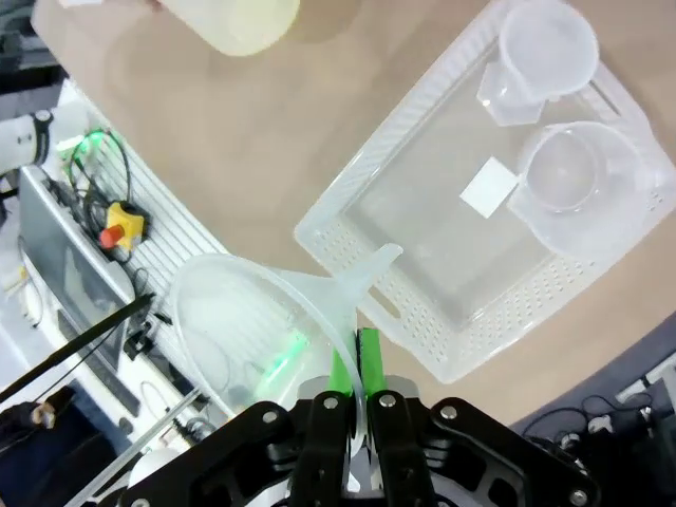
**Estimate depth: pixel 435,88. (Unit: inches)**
11.6 in.

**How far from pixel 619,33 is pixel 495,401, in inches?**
17.2 in.

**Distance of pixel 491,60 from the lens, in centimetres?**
30.6 cm.

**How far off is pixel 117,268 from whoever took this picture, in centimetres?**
80.7 cm.

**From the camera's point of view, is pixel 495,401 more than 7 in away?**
Yes.

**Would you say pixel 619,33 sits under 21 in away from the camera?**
Yes.

